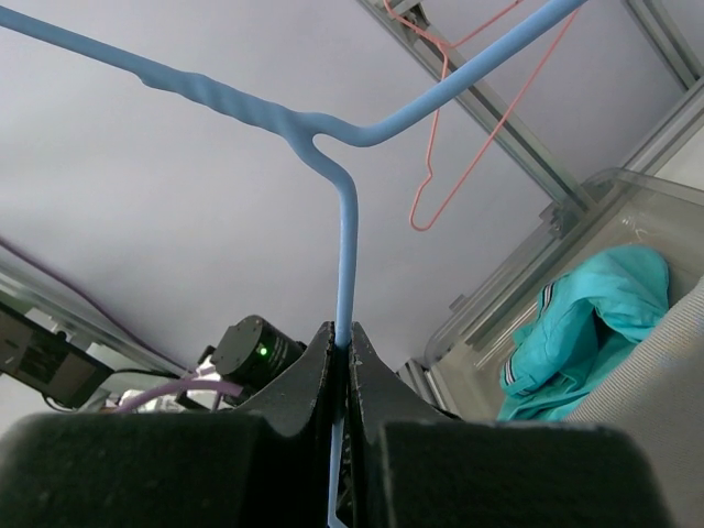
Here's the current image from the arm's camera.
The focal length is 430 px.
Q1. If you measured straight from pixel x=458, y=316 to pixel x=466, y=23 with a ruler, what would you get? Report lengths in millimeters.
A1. 481

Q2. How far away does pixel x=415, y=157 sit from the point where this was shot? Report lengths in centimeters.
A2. 71.6

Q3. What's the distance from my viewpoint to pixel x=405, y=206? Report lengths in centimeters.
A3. 75.0

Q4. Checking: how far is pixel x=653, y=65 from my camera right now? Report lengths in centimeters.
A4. 73.5

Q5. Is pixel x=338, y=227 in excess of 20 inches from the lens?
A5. yes

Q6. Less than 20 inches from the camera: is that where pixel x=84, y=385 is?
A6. no

